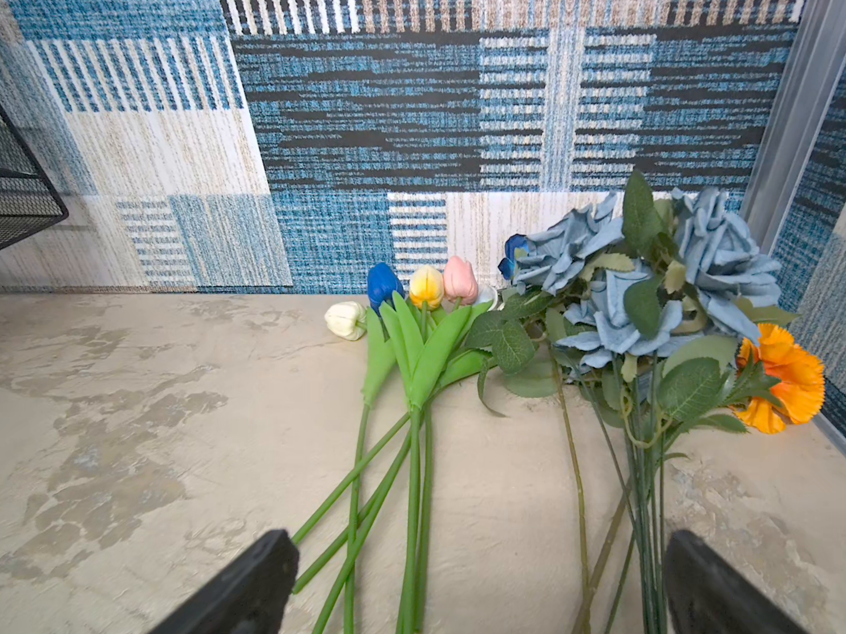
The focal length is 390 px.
Judging by the camera image, is 'the gripper is not to the right of the blue tulip at (384, 283)' true or false?
false
Is the gripper's horizontal pixel coordinate smaller or larger than the blue tulip at (384, 283)'s, when x is measured from the right edge of the camera image?
smaller
